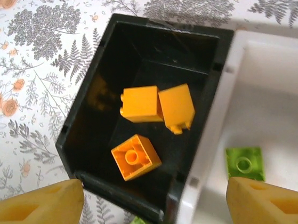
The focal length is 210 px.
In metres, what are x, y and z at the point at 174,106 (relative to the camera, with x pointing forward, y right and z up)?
(0.211, 0.026, 0.006)

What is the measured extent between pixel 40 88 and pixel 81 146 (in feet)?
0.53

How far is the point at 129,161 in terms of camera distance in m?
0.20

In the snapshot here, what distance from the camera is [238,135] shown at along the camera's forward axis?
0.707 ft

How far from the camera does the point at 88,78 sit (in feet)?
0.65

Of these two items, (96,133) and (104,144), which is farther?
(104,144)

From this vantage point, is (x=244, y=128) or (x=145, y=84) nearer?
(x=244, y=128)

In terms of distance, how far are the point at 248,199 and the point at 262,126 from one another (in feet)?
0.52

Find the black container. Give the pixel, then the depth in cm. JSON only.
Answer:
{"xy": [82, 141], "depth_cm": 21.0}

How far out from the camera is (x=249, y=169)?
0.609 feet

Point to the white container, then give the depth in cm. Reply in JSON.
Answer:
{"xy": [279, 114], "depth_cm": 20.8}

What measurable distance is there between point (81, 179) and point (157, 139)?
0.09 m

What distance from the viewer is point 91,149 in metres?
0.23

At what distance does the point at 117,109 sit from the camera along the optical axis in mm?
254

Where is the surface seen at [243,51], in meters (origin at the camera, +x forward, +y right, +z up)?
(0.159, 0.074, 0.047)

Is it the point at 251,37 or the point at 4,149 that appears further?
the point at 4,149

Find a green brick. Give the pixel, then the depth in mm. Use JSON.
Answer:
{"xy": [244, 163], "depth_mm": 188}

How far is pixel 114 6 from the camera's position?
0.31m

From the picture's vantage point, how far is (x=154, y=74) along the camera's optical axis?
0.858 feet

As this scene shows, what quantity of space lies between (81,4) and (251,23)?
0.856ft
